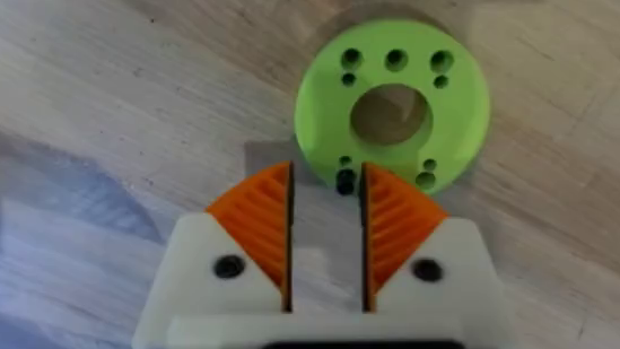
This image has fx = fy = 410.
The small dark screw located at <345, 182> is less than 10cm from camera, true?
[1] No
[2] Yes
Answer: [1]
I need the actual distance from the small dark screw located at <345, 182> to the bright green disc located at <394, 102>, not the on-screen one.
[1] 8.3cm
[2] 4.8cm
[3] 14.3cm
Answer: [2]
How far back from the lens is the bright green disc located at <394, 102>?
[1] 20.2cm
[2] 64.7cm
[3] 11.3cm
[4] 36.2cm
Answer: [1]
